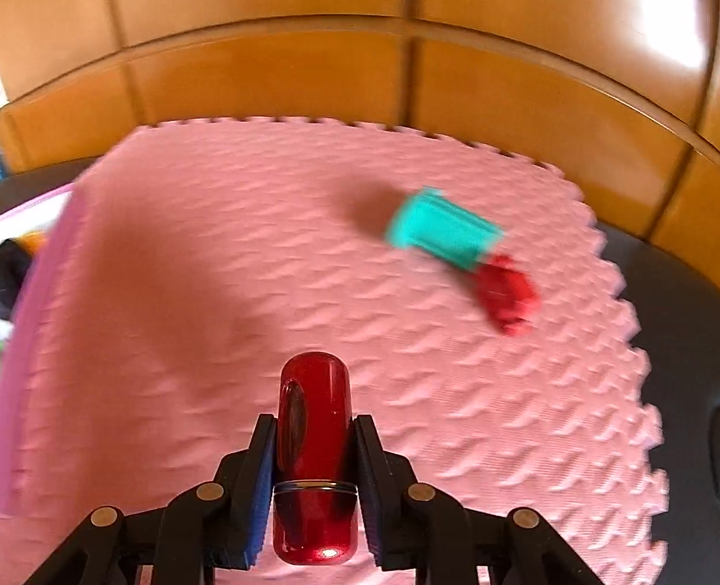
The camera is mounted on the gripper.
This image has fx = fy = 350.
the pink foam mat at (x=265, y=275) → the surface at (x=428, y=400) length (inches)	4.9
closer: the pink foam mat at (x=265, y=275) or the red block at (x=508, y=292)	red block
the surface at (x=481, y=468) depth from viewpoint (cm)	14.6
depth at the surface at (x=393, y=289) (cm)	21.7
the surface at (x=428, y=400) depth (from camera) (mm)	169
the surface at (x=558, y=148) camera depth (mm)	358
